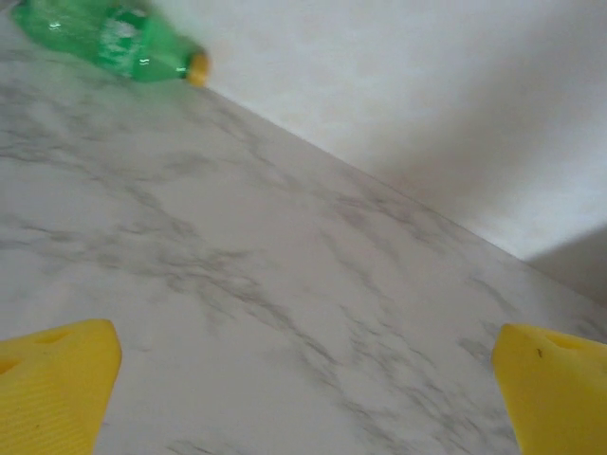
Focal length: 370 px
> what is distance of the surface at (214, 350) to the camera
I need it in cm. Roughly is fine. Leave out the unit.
29
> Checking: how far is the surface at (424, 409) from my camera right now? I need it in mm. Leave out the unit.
353
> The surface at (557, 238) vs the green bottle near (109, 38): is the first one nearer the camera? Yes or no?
No
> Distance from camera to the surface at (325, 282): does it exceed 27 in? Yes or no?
No
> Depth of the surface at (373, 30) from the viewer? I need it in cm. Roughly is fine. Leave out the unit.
32
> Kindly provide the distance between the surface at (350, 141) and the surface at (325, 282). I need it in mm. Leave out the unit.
171
